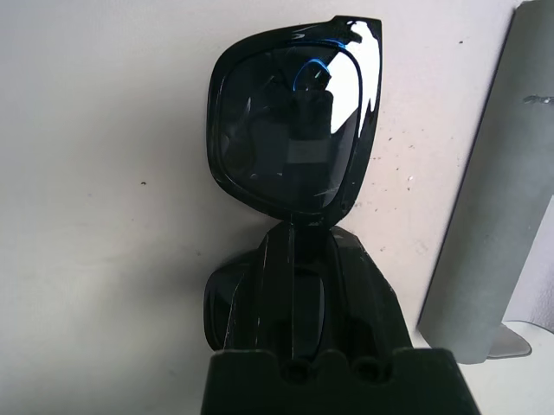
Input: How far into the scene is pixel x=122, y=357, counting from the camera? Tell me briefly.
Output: About 14.0 cm.
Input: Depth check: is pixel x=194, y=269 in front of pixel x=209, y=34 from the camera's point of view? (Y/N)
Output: N
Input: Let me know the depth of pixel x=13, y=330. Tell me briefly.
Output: Depth: 12.5 cm.
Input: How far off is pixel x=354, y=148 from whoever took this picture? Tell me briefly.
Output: Around 11.4 cm.
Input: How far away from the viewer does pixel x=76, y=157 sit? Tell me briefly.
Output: Pixel x=76, y=157 sits about 10.9 cm away.
